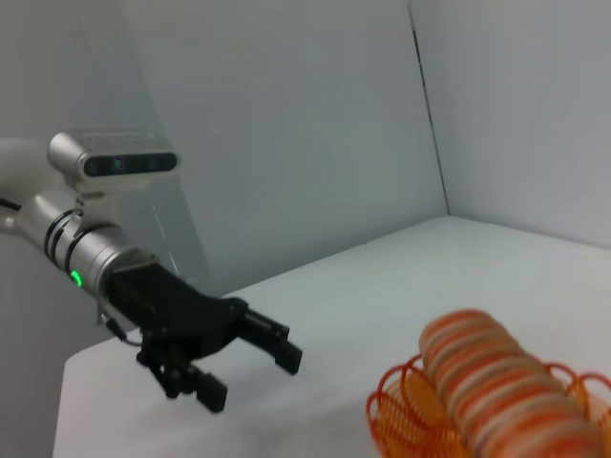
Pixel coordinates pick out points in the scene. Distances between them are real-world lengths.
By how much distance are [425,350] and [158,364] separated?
19.1cm

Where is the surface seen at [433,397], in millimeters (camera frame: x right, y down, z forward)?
(88, 121, 420)

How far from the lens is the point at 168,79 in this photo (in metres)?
0.79

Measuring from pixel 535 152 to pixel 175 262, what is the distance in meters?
0.72

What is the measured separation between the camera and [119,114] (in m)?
1.02

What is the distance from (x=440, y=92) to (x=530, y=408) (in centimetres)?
60.2

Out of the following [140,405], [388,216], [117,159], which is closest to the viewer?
[117,159]

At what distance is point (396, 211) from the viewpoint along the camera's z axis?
0.92m

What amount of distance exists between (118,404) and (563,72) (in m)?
0.57

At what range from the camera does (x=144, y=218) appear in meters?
1.15

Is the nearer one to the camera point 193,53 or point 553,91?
point 553,91

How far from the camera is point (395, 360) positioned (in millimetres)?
527

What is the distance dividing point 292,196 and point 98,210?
0.41m

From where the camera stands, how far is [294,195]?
2.861 ft

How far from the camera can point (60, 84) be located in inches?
39.85

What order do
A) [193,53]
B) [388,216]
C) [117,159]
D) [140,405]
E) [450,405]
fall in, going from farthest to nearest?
1. [388,216]
2. [193,53]
3. [140,405]
4. [117,159]
5. [450,405]

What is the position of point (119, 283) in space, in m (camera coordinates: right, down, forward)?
(-0.152, 0.042, 0.460)

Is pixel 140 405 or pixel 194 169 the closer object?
pixel 140 405

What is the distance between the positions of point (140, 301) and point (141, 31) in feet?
1.53

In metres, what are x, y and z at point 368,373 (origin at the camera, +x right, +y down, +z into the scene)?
(0.050, 0.128, 0.519)

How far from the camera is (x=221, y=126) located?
823 mm

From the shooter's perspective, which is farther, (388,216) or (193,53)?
(388,216)

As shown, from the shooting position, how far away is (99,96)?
3.391ft
